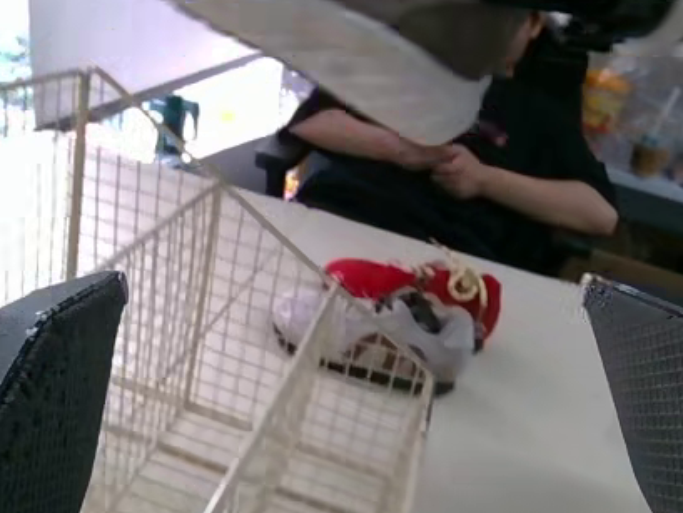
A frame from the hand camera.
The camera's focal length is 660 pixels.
Input: Order the point at x=505, y=32 and the point at x=600, y=181 by distance to the camera: which is closest?
[A] the point at x=505, y=32 [B] the point at x=600, y=181
Output: [A] the point at x=505, y=32
Input: If I'm looking through this camera, how far away is the point at x=324, y=216?
[A] 42.3 centimetres [B] 80.2 centimetres
Output: [B] 80.2 centimetres
Input: Given the point at x=625, y=378 and the point at x=288, y=301, return the one closer to the camera.
[A] the point at x=288, y=301 [B] the point at x=625, y=378
Output: [B] the point at x=625, y=378
